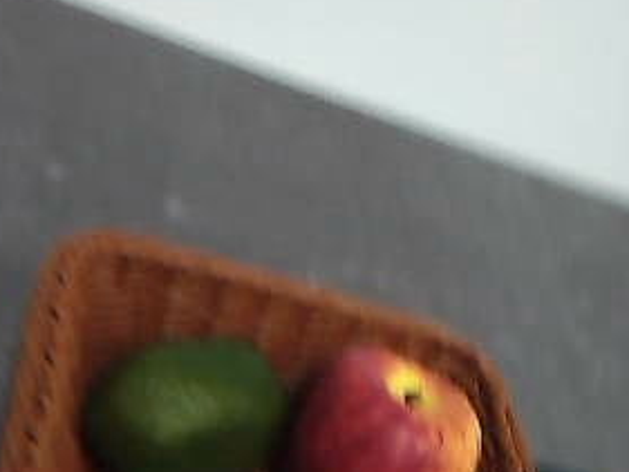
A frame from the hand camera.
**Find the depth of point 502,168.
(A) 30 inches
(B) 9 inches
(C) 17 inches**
A

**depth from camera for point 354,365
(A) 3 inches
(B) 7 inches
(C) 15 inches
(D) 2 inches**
C

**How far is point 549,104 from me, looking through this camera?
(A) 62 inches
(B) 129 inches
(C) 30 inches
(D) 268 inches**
C

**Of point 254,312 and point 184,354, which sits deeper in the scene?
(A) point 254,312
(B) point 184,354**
A

